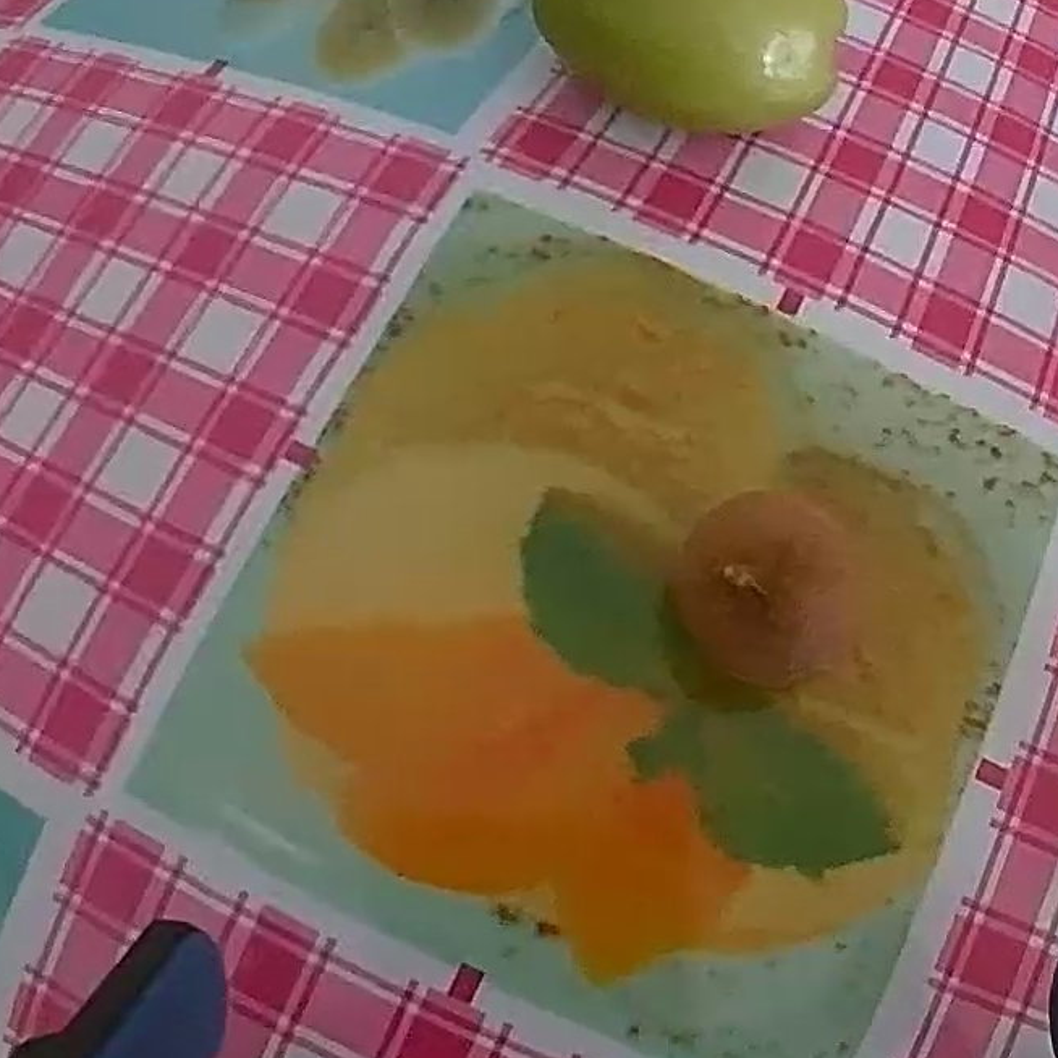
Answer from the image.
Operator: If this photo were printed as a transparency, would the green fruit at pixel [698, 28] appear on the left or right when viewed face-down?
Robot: left
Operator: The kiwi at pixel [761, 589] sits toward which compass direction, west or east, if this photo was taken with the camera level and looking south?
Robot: west
